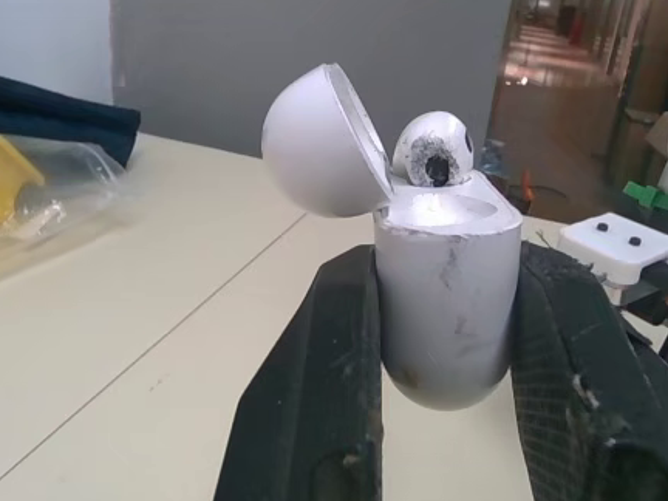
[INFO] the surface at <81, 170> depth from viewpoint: 535 mm.
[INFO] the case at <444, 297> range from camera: 78 mm.
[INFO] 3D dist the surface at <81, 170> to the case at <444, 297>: 515 mm.
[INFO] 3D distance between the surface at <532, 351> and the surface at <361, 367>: 23 mm.
